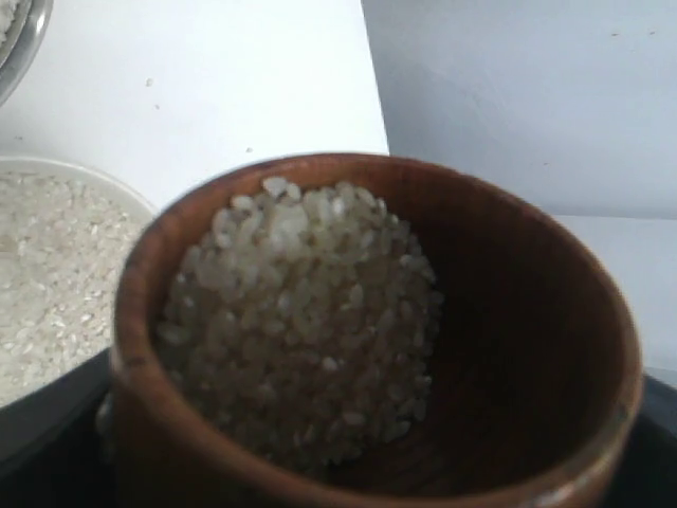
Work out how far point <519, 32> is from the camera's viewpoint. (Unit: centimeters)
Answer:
52.0 cm or so.
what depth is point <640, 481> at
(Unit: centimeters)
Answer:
That's 7.4 cm.
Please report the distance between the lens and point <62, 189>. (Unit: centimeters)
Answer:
Point <62, 189> sits about 18.8 cm away.
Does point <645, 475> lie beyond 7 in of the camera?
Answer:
Nope
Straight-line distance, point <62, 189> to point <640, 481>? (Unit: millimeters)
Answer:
Close to 188 mm.
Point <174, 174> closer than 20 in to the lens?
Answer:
Yep
